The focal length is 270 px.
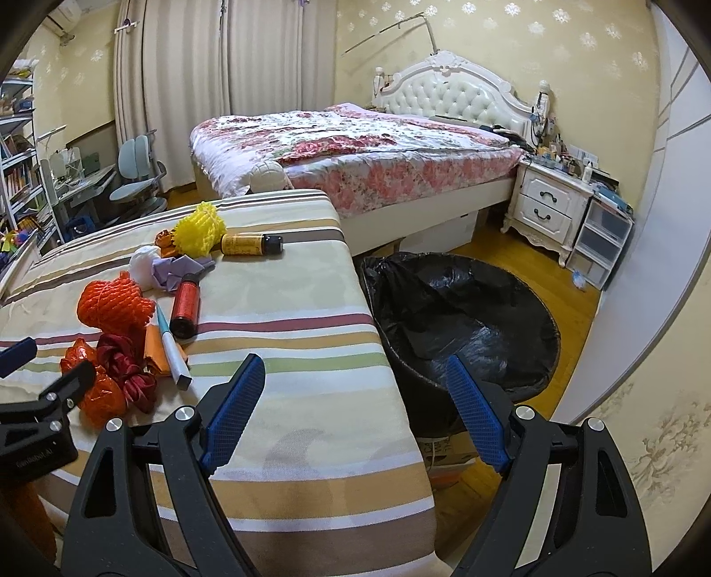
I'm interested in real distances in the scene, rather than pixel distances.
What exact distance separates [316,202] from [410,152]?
0.682 meters

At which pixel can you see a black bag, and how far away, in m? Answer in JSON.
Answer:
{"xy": [462, 311], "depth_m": 0.434}

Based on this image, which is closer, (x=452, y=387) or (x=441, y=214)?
(x=452, y=387)

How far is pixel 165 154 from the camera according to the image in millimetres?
2058

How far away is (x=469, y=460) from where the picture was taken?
449 millimetres

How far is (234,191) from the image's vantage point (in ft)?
2.156

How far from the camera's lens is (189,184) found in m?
2.392

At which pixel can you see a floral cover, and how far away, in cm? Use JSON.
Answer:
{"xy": [355, 147], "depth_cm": 82.9}

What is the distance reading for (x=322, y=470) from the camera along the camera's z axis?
0.433ft

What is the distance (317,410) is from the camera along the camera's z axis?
0.537ft

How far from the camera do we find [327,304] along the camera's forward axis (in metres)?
0.242

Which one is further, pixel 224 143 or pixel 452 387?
pixel 224 143

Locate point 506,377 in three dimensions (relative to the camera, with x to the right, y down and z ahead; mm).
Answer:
(217, 131, 339)

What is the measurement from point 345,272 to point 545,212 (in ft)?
5.724

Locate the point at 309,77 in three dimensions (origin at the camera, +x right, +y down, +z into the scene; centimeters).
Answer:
(-54.7, -245.3, 250.2)

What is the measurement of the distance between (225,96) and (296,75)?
2.816 ft

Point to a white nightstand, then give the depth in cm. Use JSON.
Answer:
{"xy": [550, 207], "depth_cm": 138.0}

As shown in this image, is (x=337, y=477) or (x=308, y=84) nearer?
(x=337, y=477)

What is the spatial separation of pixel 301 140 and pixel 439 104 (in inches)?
75.32

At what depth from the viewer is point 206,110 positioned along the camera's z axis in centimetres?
205.8
